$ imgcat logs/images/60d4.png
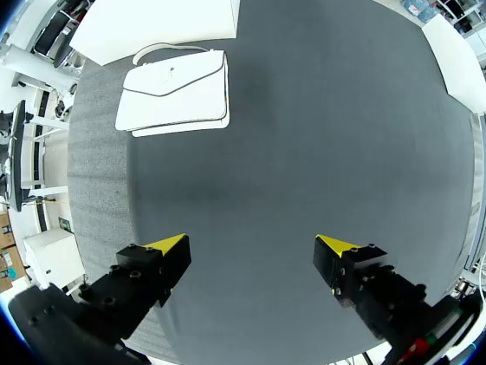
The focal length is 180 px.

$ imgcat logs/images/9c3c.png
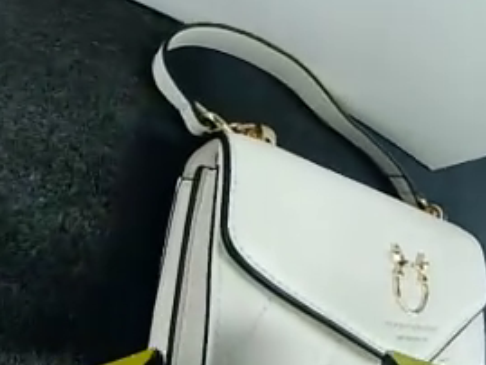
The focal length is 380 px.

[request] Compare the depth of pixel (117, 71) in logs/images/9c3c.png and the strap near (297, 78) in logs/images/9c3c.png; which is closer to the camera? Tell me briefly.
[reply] Pixel (117, 71) in logs/images/9c3c.png.
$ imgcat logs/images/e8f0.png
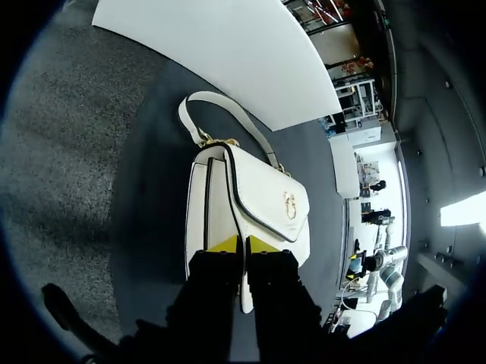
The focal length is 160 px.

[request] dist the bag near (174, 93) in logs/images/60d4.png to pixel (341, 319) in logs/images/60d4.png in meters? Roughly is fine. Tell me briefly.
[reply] 0.63 m
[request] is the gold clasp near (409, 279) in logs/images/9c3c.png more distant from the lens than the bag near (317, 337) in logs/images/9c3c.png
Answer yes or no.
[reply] Yes.
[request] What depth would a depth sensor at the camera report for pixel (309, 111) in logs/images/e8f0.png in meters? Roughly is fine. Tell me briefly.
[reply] Depth: 0.24 m.
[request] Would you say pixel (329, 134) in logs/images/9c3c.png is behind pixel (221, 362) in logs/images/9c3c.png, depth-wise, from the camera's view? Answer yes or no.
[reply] Yes.
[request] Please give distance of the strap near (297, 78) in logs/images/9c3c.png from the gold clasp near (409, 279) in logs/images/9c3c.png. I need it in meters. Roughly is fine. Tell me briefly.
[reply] It comes to 0.13 m.
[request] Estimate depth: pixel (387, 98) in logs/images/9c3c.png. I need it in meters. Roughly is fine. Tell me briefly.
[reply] 0.23 m.
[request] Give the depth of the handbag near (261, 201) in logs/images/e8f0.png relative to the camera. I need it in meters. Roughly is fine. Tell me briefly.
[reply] About 0.13 m from the camera.
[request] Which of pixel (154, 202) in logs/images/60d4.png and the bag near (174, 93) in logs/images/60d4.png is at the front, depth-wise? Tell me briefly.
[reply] The bag near (174, 93) in logs/images/60d4.png, I think.
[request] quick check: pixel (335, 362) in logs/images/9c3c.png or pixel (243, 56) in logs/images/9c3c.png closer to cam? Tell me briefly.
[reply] Pixel (335, 362) in logs/images/9c3c.png is closest.
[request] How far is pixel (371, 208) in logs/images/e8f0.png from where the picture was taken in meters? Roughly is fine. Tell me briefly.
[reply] 3.53 m or so.
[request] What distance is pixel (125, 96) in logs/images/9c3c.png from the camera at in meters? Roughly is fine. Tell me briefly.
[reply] Maybe 0.18 m.
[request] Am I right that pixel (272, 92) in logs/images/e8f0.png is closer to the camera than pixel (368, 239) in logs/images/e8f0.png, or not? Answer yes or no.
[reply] Yes.
